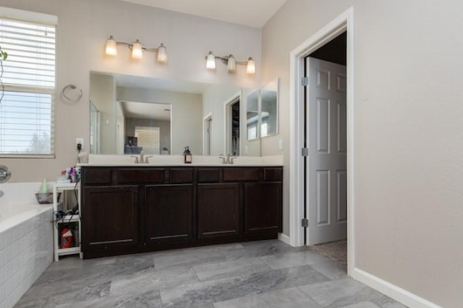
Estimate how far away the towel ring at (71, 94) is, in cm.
267.8
